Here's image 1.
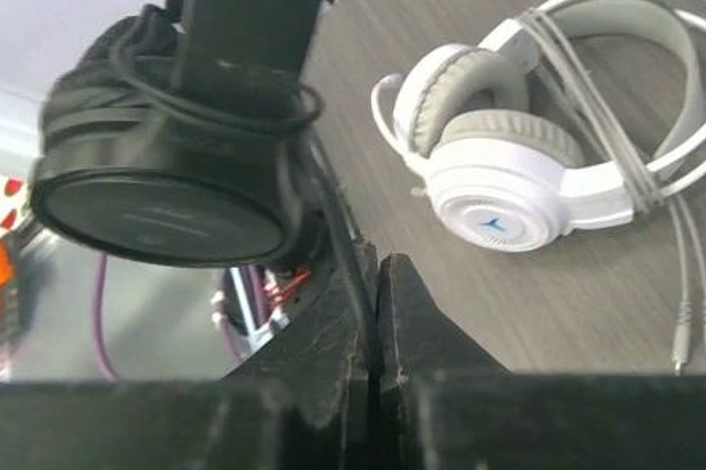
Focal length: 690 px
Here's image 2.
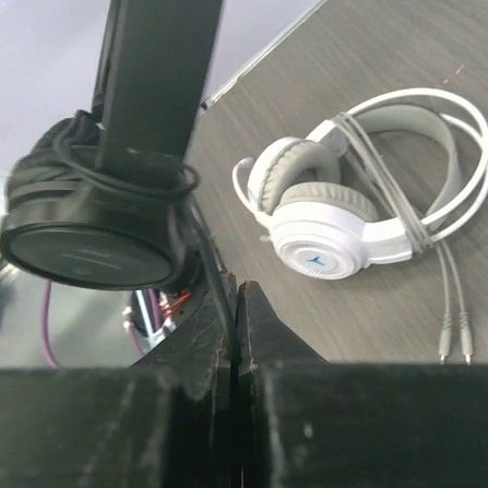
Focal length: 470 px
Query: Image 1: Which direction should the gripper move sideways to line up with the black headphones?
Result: left
